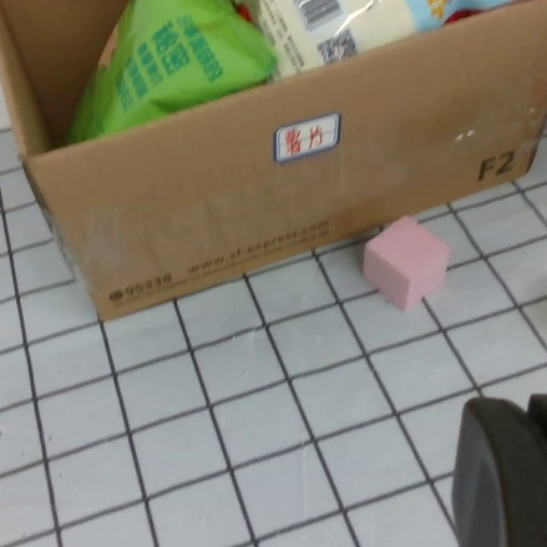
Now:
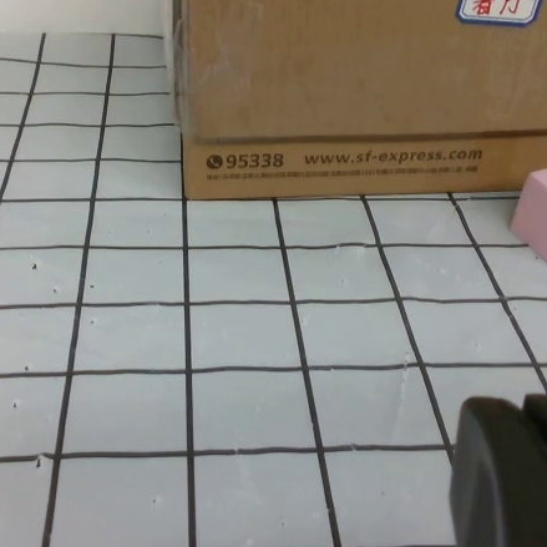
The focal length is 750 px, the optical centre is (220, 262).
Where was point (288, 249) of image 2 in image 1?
[195, 351]
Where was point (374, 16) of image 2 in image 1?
[211, 181]
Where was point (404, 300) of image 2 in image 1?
[293, 379]
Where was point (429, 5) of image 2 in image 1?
[252, 161]
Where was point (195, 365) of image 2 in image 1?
[148, 492]
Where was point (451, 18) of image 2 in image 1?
[271, 163]
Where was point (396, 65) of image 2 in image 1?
[240, 200]
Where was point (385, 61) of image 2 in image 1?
[230, 201]
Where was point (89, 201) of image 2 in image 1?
[23, 347]
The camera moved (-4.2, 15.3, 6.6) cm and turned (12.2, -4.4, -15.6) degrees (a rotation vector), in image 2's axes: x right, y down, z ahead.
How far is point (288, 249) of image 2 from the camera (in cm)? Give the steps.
Same point in image 1: (195, 351)
Lens distortion: small
With the camera's turn undone = (195, 351) rotated by (-12.2, 4.4, 15.6) degrees = (206, 515)
Shift in y = 515 − 249 = 266 px
Pixels from centre = 515 − 262 = 253 px
Depth = (focal length × move down − pixels from centre × move ahead) / shift = (750 × 15.3 − 253 × 6.6) / 266 = (11475 − 1669.8) / 266 = 9805.2 / 266 = 36.9 cm
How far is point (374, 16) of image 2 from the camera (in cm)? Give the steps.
Same point in image 1: (211, 181)
Lens distortion: small
With the camera's turn undone = (211, 181) rotated by (-12.2, 4.4, 15.6) degrees = (269, 348)
Shift in y = 348 − 16 = 332 px
Pixels from centre = 348 − 262 = 86 px
Depth = (focal length × move down − pixels from centre × move ahead) / shift = (750 × 15.3 − 86 × 6.6) / 332 = (11475 − 567.6) / 332 = 10907.4 / 332 = 32.9 cm
